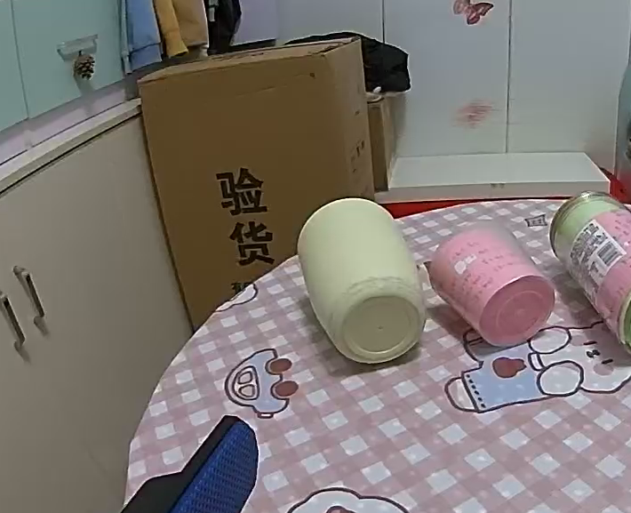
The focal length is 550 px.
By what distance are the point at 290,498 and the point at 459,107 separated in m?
1.568

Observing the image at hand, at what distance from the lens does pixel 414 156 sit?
173.5 cm

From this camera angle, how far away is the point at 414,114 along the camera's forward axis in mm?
1675

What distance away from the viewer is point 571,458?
0.788 ft

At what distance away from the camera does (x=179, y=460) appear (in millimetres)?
292

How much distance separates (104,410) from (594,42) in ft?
5.397

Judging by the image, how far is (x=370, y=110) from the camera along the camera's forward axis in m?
1.374

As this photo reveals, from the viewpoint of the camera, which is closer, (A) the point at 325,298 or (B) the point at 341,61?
(A) the point at 325,298

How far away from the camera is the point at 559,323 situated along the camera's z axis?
0.345 meters

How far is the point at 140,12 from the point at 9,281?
0.695m

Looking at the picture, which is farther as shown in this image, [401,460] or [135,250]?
[135,250]

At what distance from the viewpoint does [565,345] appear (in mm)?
323

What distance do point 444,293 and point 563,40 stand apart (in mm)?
1457

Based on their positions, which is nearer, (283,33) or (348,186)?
(348,186)

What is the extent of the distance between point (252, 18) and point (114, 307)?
982 mm

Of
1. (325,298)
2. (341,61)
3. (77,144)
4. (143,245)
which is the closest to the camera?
(325,298)

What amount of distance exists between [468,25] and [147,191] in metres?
1.047

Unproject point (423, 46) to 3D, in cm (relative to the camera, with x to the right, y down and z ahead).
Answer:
(30.5, -64.6, 157.4)

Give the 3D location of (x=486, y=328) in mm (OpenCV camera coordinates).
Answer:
(103, 44, 320)

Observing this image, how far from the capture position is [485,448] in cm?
26.1

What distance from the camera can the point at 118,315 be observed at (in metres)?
1.067

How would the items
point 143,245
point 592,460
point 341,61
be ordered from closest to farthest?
point 592,460, point 341,61, point 143,245

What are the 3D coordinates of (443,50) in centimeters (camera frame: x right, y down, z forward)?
(36.8, -63.7, 156.5)
